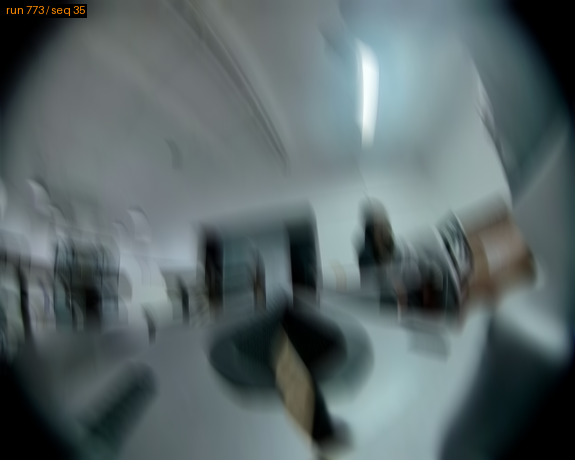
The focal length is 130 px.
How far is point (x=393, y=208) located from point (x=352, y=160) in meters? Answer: The Euclidean distance from point (x=393, y=208) to point (x=352, y=160) measures 1.29 m.
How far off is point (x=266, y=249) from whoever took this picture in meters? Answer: In camera coordinates, point (x=266, y=249) has a depth of 4.81 m.
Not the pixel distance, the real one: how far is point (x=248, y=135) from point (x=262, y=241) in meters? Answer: In the real scene, point (x=248, y=135) and point (x=262, y=241) are separated by 3.47 m, point to point.
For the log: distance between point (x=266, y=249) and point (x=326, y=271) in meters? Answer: The Euclidean distance from point (x=266, y=249) to point (x=326, y=271) measures 2.92 m.
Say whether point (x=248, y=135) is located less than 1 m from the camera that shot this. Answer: no
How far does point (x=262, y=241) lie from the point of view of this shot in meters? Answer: The camera's distance to point (x=262, y=241) comes out to 4.92 m.
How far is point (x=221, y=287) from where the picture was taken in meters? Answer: The distance from the camera to point (x=221, y=287) is 4.76 m.
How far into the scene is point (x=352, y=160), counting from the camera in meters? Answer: Looking through the camera, point (x=352, y=160) is about 2.49 m away.
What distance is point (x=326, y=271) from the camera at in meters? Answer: Seen from the camera, point (x=326, y=271) lies at a depth of 2.25 m.
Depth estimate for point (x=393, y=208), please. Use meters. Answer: Point (x=393, y=208) appears at a camera distance of 2.07 m.
